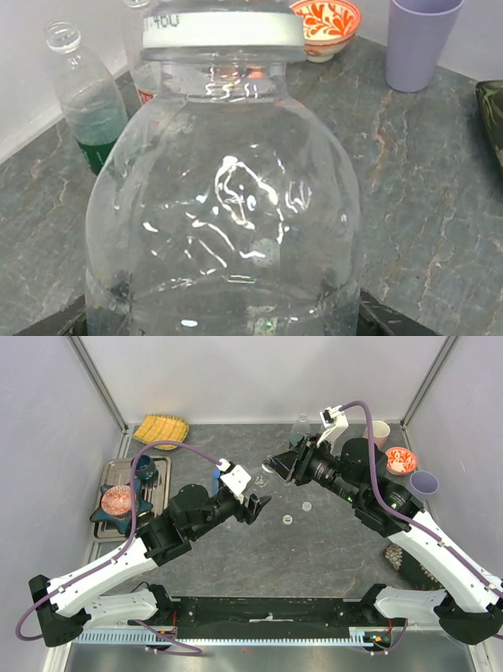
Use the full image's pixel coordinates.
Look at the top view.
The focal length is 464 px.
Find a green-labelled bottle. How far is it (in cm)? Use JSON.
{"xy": [90, 106], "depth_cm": 47.5}
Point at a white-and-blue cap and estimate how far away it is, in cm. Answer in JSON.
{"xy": [221, 29], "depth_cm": 7.7}
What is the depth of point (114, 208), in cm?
8.2
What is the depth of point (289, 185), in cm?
7.9
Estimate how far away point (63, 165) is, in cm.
64.1
